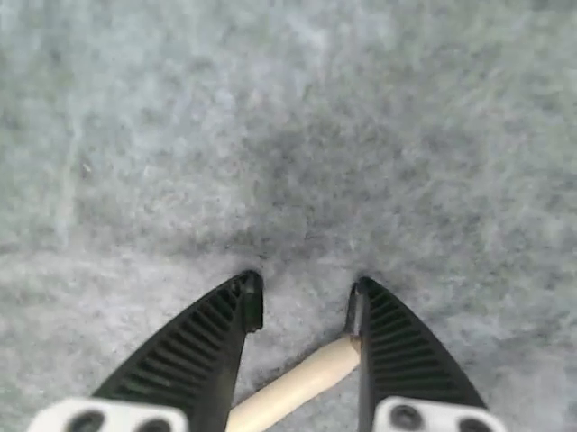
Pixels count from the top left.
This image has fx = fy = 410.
The distance between the lens and the pencil at <294, 386> is 128 millimeters.
The spot at <409, 131> lies at roughly 106 millimeters from the camera.
The spot at <30, 23> lies at roughly 104 millimeters from the camera.
